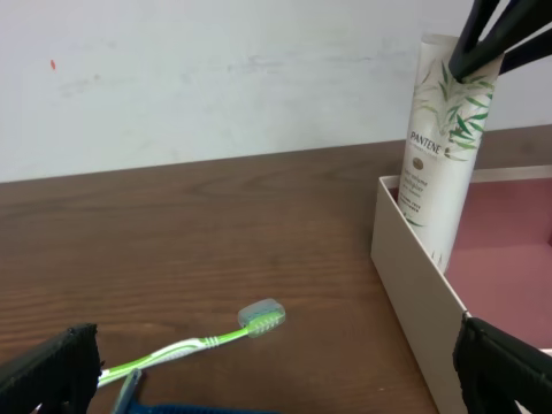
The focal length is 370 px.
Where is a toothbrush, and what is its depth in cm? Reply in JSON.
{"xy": [262, 315], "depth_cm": 31.5}
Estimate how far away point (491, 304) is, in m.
0.325
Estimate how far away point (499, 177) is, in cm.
34.7
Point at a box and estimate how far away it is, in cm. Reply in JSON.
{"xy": [538, 276], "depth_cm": 35.0}
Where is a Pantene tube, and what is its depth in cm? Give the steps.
Position in the image: (449, 113)
Edge pixels: (406, 143), (474, 160)
Apparent size = √((474 - 406)² + (160 - 143)²) = 70 px
Physical size ≈ 4.9 cm
Depth = focal length · physical size / apparent size = 370 · 4.9 / 70 = 25.9 cm
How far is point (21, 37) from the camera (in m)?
0.493
